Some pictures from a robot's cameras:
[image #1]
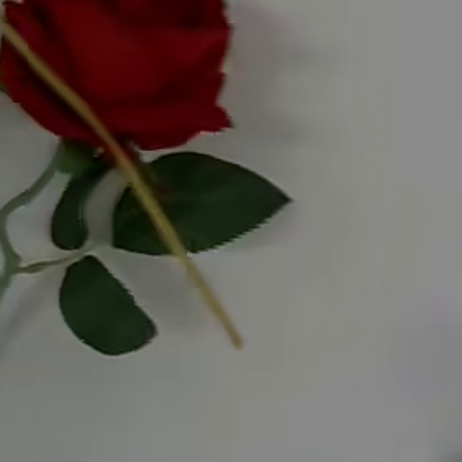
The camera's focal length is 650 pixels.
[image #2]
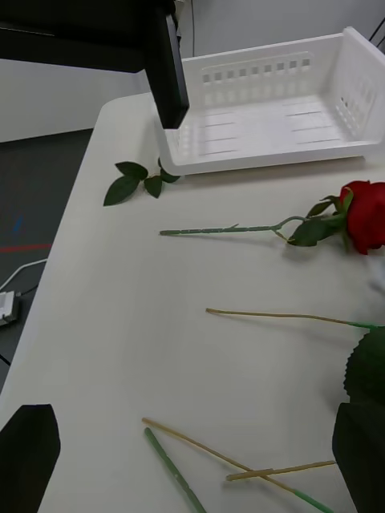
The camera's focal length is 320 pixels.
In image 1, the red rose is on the left.
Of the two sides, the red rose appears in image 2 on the right.
